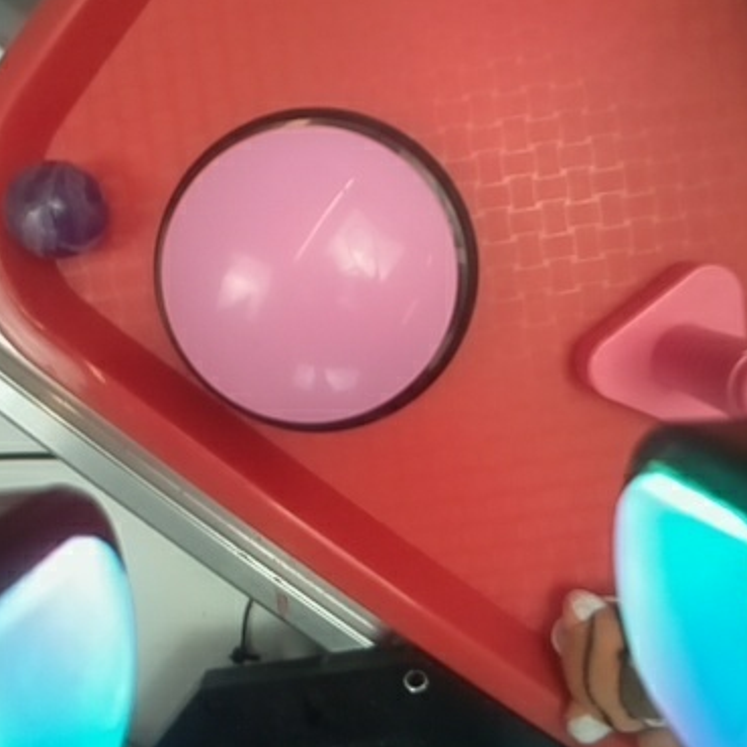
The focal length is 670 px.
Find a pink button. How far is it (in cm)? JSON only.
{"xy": [316, 260], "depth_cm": 14.8}
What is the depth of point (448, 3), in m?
0.180
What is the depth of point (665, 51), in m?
0.181
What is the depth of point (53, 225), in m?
0.159
